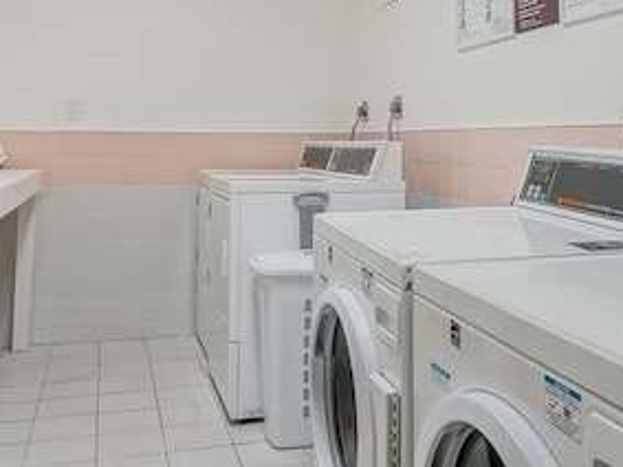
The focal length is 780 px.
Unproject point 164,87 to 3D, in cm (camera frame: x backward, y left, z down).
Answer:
(-439, 82, -83)

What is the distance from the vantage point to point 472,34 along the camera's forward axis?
2.98 meters

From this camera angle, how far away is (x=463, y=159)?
3114mm

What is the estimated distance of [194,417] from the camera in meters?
3.29

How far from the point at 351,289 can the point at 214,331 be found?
204 centimetres

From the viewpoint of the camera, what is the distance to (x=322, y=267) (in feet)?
6.41

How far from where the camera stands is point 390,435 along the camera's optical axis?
1400 millimetres

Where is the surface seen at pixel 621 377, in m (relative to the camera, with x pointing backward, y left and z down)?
(-0.76, -0.31, 0.14)

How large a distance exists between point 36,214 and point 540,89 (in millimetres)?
2873

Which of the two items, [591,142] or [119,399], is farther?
[119,399]

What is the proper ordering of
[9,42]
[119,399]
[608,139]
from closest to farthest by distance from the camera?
1. [608,139]
2. [119,399]
3. [9,42]

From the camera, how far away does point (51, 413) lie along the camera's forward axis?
3.39m

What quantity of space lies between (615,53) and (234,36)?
8.94 ft

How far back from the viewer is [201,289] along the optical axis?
413cm

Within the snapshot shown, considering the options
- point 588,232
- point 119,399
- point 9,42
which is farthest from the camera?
point 9,42

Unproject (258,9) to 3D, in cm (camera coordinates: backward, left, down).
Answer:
(-445, 30, -130)

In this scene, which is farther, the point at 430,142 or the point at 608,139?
the point at 430,142

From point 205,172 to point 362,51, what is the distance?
1133 millimetres

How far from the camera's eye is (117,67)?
4326 mm

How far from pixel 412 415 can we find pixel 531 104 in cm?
156

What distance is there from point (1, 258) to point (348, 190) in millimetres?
2129

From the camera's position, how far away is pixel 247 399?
3.19 m

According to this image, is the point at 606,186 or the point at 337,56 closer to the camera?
the point at 606,186
